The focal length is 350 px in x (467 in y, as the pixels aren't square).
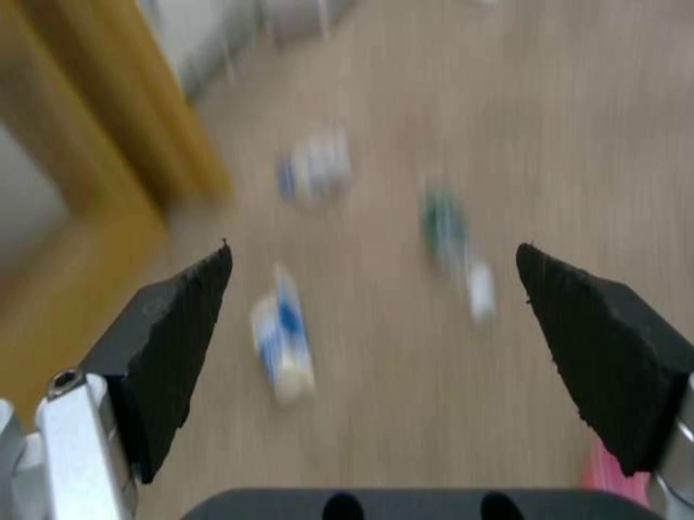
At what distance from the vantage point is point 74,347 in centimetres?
70.9

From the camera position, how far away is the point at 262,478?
0.42 meters

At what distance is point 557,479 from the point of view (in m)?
0.32

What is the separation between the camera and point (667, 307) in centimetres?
36.1

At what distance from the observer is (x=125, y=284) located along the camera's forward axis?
75.9cm
